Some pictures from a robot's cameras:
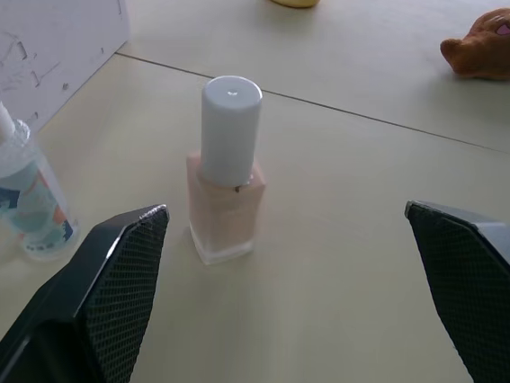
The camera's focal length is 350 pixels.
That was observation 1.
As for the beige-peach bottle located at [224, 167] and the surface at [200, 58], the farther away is the surface at [200, 58].
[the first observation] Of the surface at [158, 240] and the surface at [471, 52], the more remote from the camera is the surface at [471, 52].
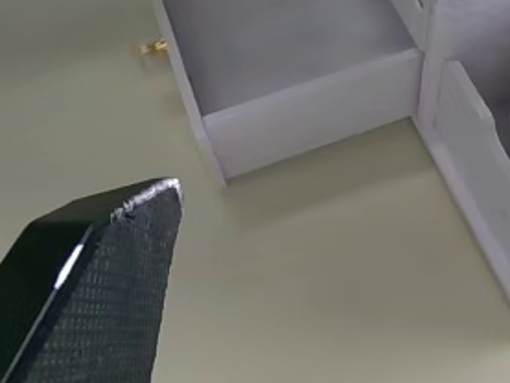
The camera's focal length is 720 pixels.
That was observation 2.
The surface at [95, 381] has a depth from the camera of 7.6 centimeters.
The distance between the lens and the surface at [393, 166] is 36.0 centimeters.
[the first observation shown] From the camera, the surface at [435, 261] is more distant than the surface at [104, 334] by 2.5 centimeters.
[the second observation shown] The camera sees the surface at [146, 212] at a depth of 9.2 centimeters.
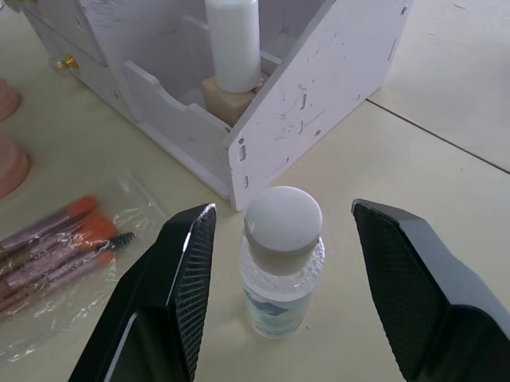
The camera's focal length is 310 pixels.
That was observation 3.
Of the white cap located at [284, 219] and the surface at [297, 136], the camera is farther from the surface at [297, 136].
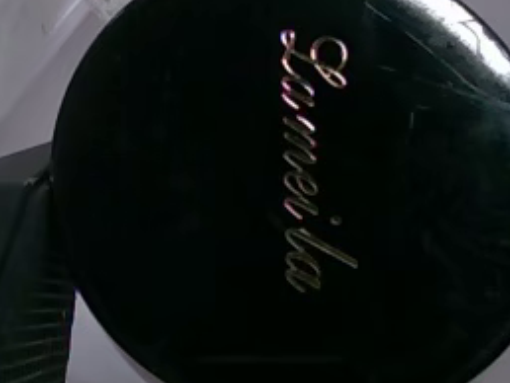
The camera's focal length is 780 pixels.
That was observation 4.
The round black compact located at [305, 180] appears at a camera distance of 7.6 centimeters.
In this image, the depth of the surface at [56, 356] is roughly 8.1 centimeters.
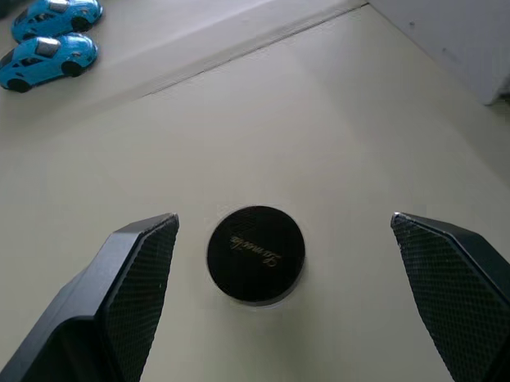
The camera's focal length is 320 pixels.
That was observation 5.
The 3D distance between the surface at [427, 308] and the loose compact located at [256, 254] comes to 8.3 centimeters.
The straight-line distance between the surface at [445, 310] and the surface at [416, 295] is 1.4 centimeters.
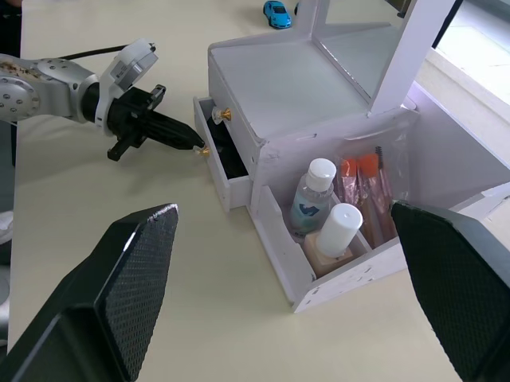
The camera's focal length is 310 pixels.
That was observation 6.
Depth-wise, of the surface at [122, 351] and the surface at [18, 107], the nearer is the surface at [122, 351].
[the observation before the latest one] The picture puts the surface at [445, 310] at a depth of 7.4 centimeters.
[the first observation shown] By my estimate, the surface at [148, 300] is 8.4 centimeters from the camera.
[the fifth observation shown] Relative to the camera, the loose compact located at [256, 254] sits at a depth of 15.3 centimeters.
